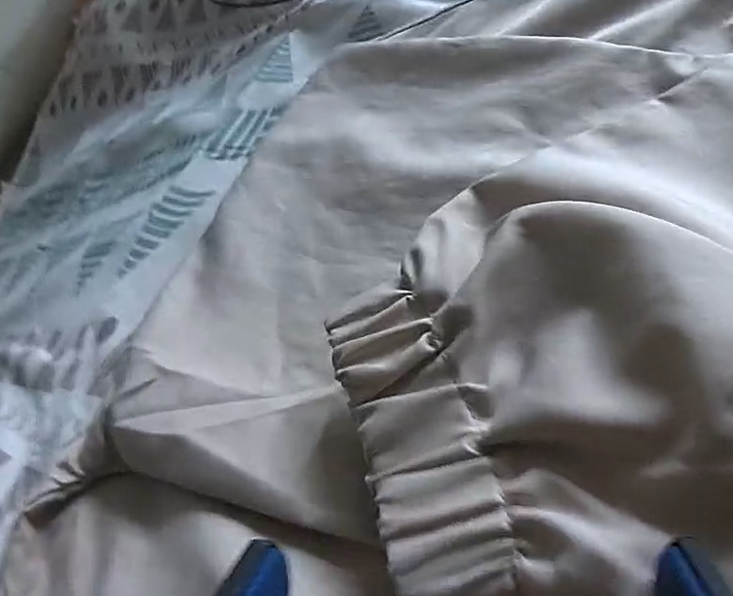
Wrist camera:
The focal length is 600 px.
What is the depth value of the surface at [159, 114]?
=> about 497 millimeters
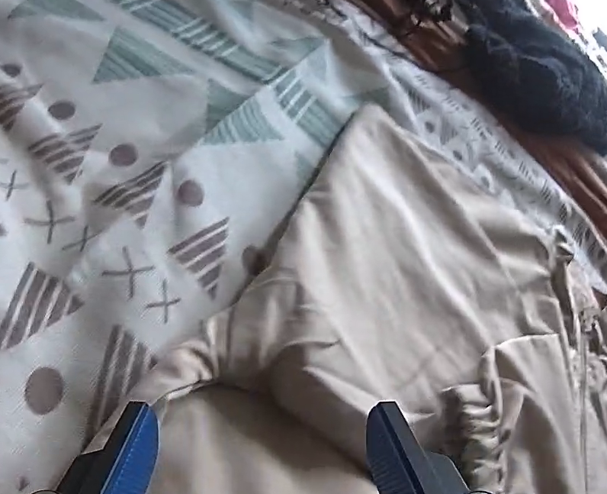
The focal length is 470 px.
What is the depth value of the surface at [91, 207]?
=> about 190 millimeters
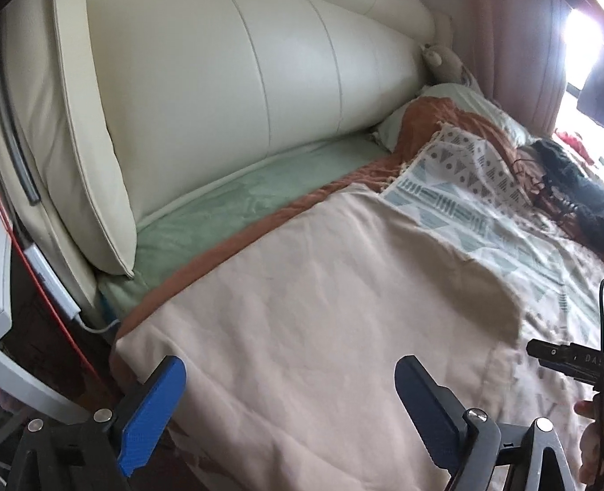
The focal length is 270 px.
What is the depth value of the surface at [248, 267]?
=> about 246 millimeters
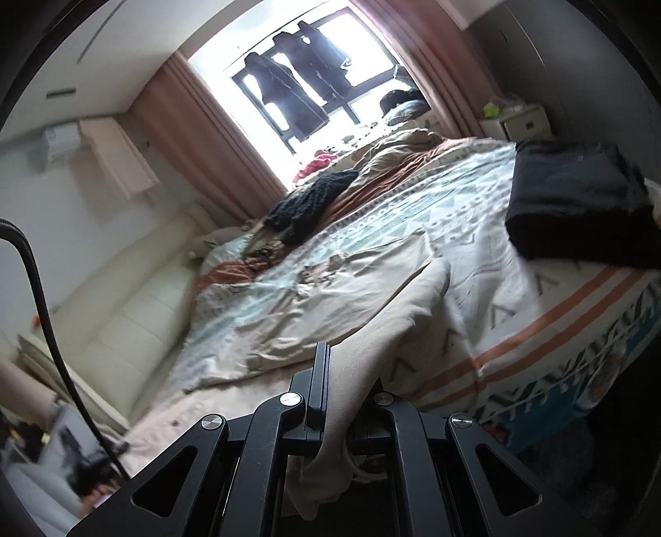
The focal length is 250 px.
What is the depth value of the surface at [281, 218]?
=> about 1401 millimeters
